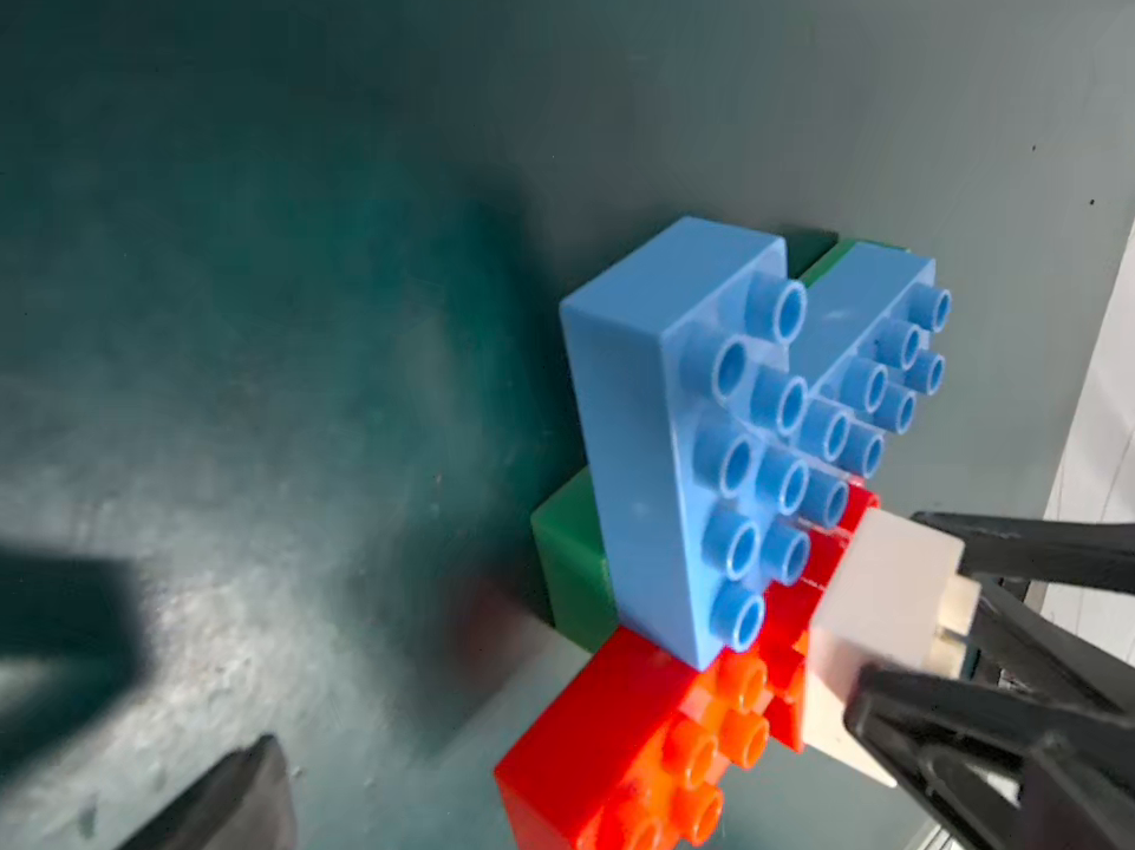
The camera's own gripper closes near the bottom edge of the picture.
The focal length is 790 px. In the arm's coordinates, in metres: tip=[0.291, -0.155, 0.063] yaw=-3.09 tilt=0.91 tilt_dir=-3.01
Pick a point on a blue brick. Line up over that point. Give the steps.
Blue brick: at (678, 327)
Going straight down, the gripper lands at: (391, 616)
Error right in the picture ≈ 0.025 m
Error up in the picture ≈ 0.047 m
Picture right, in the arm's axes = (cos(yaw), sin(yaw)) = (cos(-3.09), sin(-3.09)) = (-0.999, -0.052)
Picture up, in the arm's axes = (-sin(yaw), cos(yaw)) = (0.052, -0.999)
Move = error right · picture right + error up · picture up = 0.025 · (-0.999, -0.052) + 0.047 · (0.052, -0.999) = (-0.023, -0.048) m
Goal = tip + move = (0.291, -0.155) + (-0.023, -0.048) = (0.268, -0.203) m
Distance to move = √((-0.023)² + (-0.048)²) = 0.053 m
Lined up before the move (within 0.02 m)? 0.053 ≥ 0.02, so no
